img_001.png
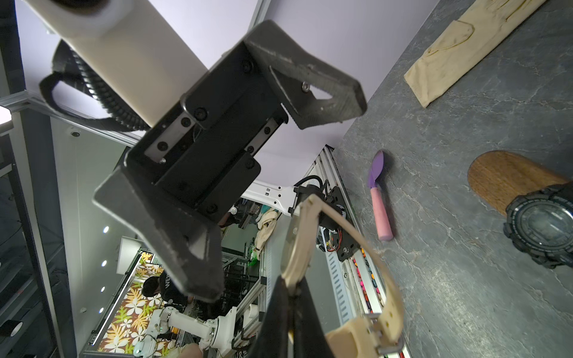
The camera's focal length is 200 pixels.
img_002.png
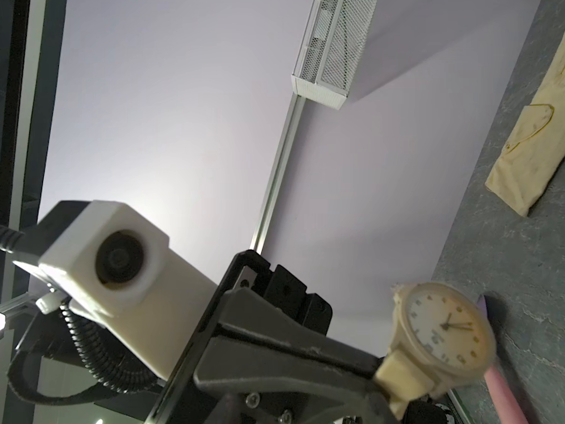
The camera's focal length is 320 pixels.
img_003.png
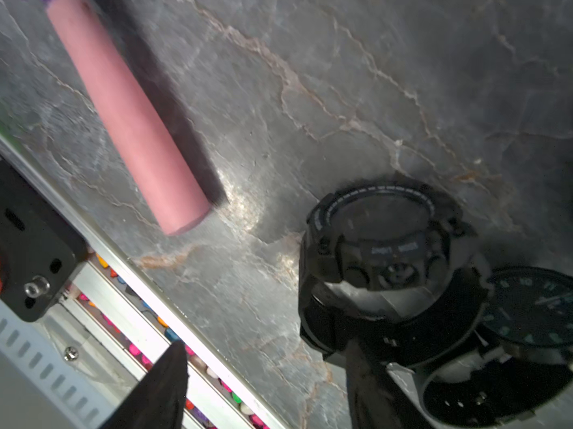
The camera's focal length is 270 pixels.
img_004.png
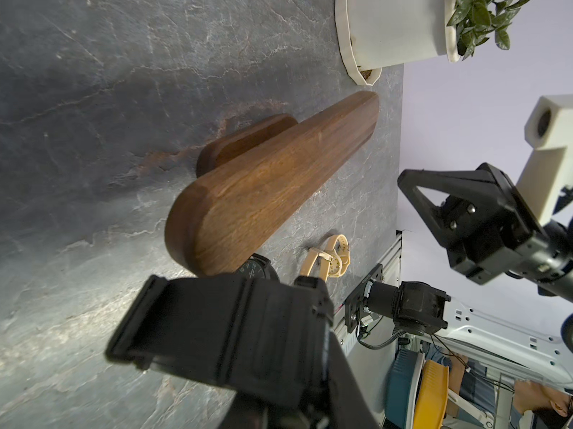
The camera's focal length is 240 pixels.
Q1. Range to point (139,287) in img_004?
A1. Approximately 17.0cm.

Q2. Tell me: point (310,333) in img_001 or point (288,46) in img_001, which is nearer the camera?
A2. point (310,333) in img_001

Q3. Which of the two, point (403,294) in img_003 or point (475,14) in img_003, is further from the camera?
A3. Point (403,294) in img_003 sits farther back.

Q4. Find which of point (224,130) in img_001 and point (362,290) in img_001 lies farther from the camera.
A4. My answer is point (362,290) in img_001.

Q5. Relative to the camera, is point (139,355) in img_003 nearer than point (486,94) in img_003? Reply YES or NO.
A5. NO

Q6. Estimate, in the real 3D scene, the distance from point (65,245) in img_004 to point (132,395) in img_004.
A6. Looks like 11.0cm.

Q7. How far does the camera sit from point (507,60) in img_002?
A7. Estimated at 62.1cm.

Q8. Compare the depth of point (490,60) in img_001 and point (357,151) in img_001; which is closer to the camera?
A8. Point (490,60) in img_001 is nearer the lens.

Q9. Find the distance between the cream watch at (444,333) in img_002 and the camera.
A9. Its depth is about 9.6cm.

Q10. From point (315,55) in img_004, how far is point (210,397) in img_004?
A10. My estimate is 37.4cm.

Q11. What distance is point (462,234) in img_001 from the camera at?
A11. 28.6cm, roughly.

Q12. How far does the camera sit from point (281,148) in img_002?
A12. It's about 68.6cm away.

